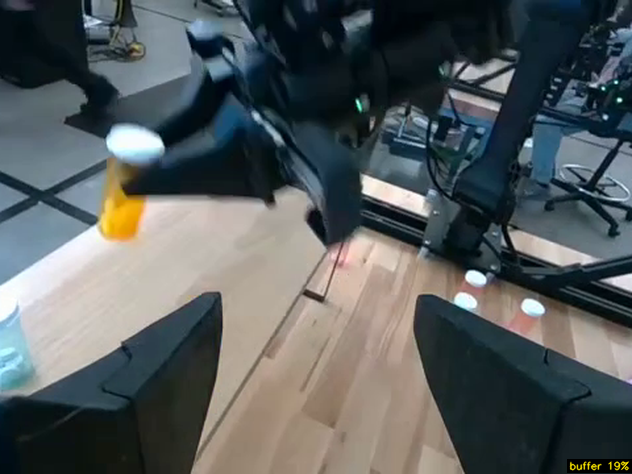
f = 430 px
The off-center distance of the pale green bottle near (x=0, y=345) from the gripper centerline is 6.7 inches to the left.
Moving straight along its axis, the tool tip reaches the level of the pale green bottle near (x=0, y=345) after 4.1 inches.
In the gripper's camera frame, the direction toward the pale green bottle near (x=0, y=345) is down.
